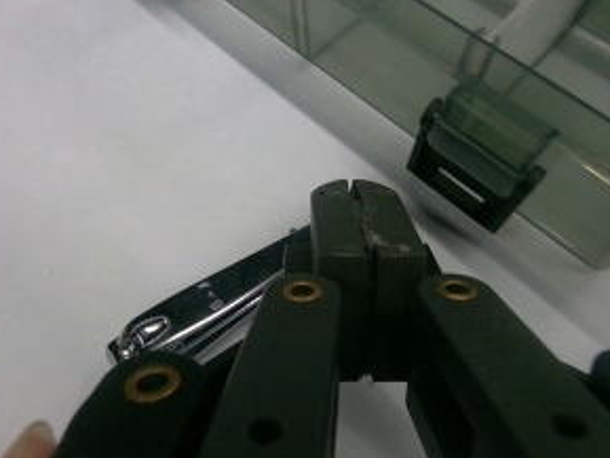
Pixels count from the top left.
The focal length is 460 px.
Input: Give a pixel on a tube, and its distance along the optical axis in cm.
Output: This photo doesn't show any tube.
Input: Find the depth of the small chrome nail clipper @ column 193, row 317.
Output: 10.3 cm
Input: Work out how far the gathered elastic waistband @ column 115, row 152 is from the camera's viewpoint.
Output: I'd need a view that shows the gathered elastic waistband, and this one doesn't.
